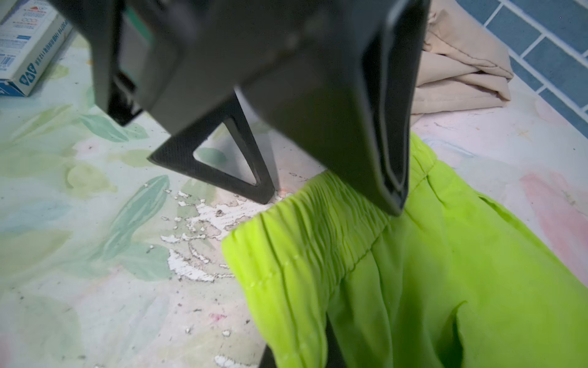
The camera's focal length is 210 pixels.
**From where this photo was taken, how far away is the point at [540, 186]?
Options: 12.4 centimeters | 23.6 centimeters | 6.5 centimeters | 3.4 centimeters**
23.6 centimeters

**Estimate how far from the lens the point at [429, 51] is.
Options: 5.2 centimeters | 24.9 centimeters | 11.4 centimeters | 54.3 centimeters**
24.9 centimeters

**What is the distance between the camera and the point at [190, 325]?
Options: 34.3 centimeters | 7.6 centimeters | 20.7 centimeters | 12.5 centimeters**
12.5 centimeters

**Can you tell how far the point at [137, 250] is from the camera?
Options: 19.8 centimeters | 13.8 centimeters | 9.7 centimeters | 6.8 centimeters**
13.8 centimeters

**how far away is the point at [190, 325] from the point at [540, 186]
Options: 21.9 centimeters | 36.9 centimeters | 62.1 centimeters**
36.9 centimeters

